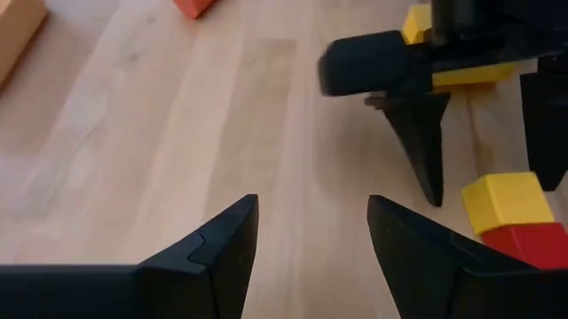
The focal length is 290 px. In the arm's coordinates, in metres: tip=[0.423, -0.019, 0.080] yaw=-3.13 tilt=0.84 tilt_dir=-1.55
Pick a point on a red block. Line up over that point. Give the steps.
Red block: at (533, 243)
Spot straight below the gripper: (304, 253)
Gap right in the picture ≈ 0.122 m
Gap up in the picture ≈ -0.001 m
Picture right, in the arm's axes = (cos(yaw), sin(yaw)) = (cos(-3.13), sin(-3.13)) = (-1.000, -0.012)
Picture up, in the arm's axes = (-sin(yaw), cos(yaw)) = (0.012, -1.000)
Move = gap right × picture right + gap up × picture up = 0.122 × (-1.000, -0.012) + (-0.001) × (0.012, -1.000) = (-0.122, 0.000) m
Goal = tip + move = (0.423, -0.019) + (-0.122, 0.000) = (0.301, -0.019) m
Distance to move = √((-0.122)² + 0.000²) = 0.122 m
Already lined up (within 0.02 m)? 0.122 ≥ 0.02, so no
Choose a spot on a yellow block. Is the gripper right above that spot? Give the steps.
Yellow block: at (503, 198)
Spot straight below the gripper: (304, 253)
Gap right in the picture ≈ 0.113 m
Gap up in the picture ≈ 0.024 m
Picture right, in the arm's axes = (cos(yaw), sin(yaw)) = (cos(-3.13), sin(-3.13)) = (-1.000, -0.012)
Picture up, in the arm's axes = (-sin(yaw), cos(yaw)) = (0.012, -1.000)
Move = gap right × picture right + gap up × picture up = 0.113 × (-1.000, -0.012) + 0.024 × (0.012, -1.000) = (-0.113, -0.025) m
Goal = tip + move = (0.423, -0.019) + (-0.113, -0.025) = (0.310, -0.044) m
Distance to move = √((-0.113)² + (-0.025)²) = 0.116 m
Lined up (within 0.02 m)? 0.116 ≥ 0.02, so no
